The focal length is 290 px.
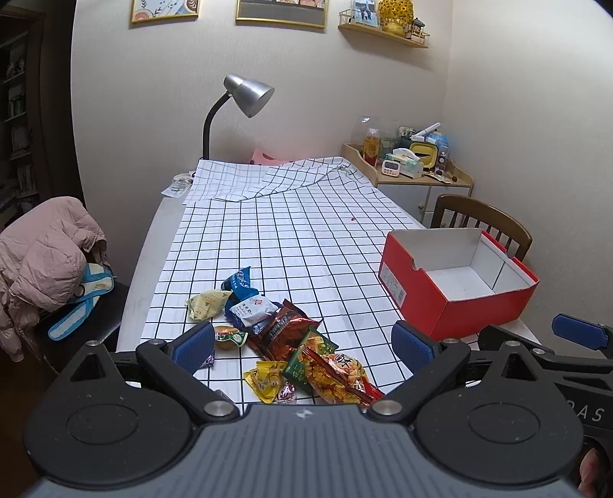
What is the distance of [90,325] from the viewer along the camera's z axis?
2.441 ft

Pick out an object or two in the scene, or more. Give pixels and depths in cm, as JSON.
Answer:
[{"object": "checked tablecloth", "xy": [291, 238], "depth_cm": 71.7}]

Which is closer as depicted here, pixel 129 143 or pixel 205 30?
pixel 205 30

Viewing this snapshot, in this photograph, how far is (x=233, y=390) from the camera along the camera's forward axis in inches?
13.98

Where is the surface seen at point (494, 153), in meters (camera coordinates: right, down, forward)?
(0.903, -0.480, 1.075)

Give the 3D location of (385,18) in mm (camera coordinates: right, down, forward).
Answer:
(369, -1075, 928)

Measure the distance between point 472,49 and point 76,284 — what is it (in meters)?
2.020

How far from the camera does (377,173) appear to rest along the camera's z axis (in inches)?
42.27

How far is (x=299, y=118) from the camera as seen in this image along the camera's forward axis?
3.907 feet

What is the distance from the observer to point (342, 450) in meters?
0.047

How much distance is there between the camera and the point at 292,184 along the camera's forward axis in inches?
40.89

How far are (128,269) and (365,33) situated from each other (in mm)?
1666

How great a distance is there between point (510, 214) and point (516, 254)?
0.809 feet

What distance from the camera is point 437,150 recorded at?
1.268 metres

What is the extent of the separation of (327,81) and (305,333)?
1.156 metres

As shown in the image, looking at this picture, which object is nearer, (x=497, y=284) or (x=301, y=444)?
(x=301, y=444)

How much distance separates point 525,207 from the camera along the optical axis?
3.177 feet

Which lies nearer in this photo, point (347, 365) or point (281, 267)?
point (347, 365)
